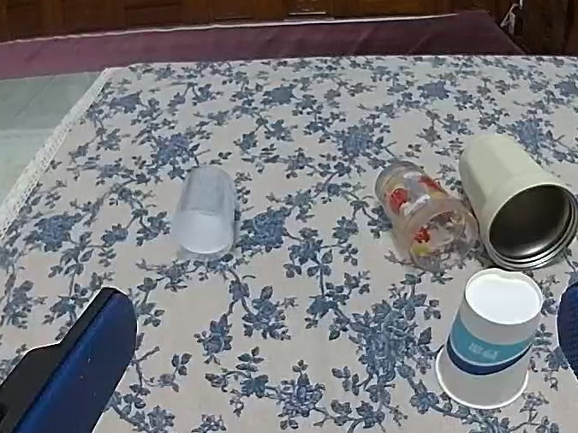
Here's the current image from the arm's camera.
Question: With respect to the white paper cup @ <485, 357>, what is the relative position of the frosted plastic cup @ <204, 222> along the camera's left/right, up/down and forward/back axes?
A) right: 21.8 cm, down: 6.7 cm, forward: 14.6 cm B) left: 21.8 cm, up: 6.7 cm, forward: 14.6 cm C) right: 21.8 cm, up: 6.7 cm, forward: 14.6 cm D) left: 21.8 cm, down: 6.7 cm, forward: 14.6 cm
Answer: B

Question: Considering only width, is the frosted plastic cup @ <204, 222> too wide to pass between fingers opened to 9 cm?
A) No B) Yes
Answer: A

